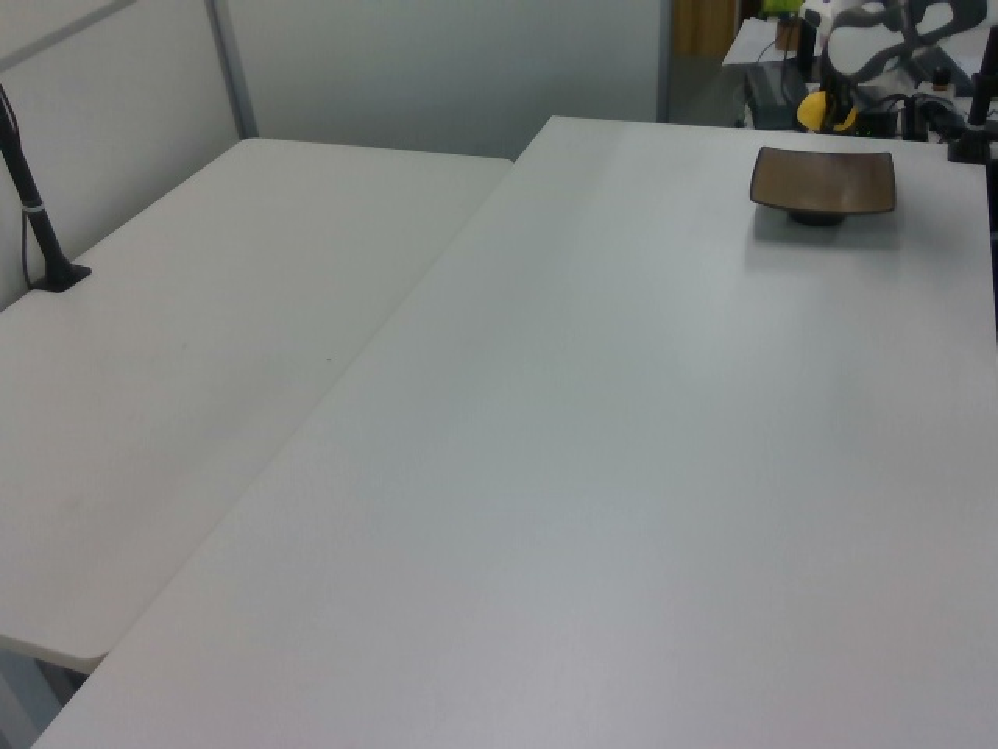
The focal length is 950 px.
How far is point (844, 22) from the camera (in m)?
1.290
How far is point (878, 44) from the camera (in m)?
1.252
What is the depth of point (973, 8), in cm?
112.3
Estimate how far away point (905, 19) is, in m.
1.201
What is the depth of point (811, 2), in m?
1.459
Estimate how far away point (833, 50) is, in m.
1.313
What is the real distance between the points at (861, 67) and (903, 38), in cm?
8.1
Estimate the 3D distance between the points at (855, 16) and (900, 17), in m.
0.081
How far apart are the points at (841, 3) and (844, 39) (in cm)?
13.7
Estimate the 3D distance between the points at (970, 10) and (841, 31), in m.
0.193
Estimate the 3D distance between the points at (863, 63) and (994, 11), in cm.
18.8
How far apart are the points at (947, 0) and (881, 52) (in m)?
0.119
